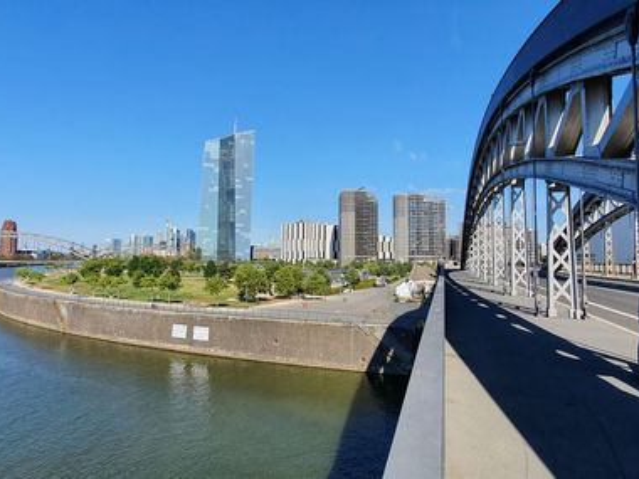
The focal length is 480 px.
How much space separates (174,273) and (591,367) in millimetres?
55726

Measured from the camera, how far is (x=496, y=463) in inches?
181

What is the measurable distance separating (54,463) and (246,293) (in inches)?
1242

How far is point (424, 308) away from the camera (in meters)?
31.6

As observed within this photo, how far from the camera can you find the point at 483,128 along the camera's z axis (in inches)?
922

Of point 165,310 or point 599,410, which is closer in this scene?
point 599,410

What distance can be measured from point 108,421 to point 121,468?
474 cm

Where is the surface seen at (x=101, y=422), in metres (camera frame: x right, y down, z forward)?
(-8.50, 7.16, 18.81)

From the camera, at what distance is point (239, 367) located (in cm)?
2947

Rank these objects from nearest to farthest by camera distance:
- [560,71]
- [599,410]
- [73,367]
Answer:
[599,410] → [560,71] → [73,367]

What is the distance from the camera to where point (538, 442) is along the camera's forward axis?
5.07m

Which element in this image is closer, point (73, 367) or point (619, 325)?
point (619, 325)

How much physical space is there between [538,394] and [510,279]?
836 inches

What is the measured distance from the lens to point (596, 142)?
930cm

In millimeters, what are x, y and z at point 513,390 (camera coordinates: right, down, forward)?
(2862, 2232, 7058)

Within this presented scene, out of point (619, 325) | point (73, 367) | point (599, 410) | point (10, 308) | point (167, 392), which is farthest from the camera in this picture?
point (10, 308)

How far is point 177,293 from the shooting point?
2070 inches

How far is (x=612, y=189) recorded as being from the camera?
8.08m

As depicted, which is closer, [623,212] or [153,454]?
[153,454]

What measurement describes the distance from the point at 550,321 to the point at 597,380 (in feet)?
24.9

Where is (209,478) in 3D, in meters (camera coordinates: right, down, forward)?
(-3.27, 7.10, 14.29)

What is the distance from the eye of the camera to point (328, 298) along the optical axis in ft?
160

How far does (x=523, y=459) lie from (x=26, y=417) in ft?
67.3
